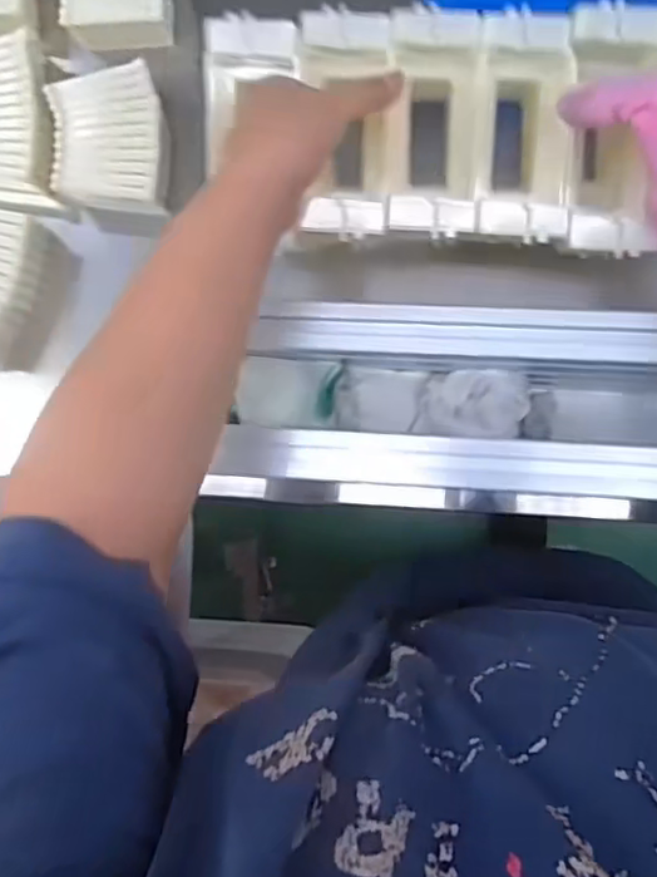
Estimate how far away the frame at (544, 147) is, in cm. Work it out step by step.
Edges: (530, 10), (523, 242)
Actual span ≈ 13.3 cm
Span in pixels = √((530 − 523)² + (242 − 10)²) = 232 px
Focal length ≈ 770 px
Depth = focal length × actual span ÷ span in pixels = 770 × 13.3 ÷ 232 = 44.1 cm
